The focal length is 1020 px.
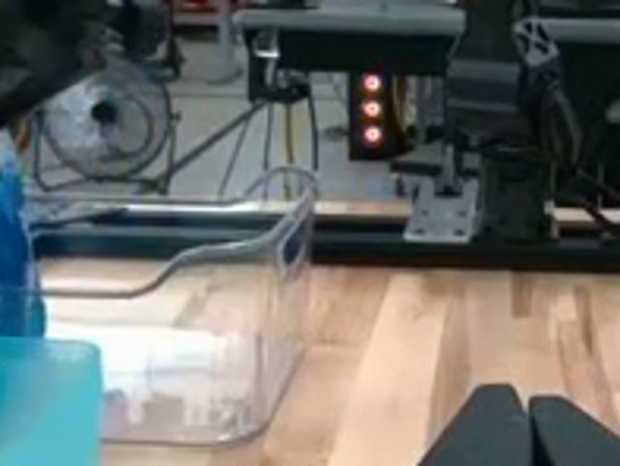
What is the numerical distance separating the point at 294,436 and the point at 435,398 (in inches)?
3.40

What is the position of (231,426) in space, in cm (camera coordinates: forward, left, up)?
(54.7, 3.9, -10.3)

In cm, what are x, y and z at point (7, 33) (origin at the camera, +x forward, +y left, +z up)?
(48.0, 13.3, 9.0)

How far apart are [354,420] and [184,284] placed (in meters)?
0.12

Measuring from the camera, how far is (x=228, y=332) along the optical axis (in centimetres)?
54.9

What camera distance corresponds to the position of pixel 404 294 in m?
0.73

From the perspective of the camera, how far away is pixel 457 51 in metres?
0.71

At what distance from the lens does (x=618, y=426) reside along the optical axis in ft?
1.75

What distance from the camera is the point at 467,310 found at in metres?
0.69

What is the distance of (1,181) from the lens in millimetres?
527

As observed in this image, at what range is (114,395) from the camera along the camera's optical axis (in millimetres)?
554

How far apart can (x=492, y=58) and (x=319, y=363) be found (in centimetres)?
24.7

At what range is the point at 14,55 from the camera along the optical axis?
489 mm

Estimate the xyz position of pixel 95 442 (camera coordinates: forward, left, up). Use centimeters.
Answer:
(47.6, 9.5, -9.5)

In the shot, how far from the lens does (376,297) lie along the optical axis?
723 mm
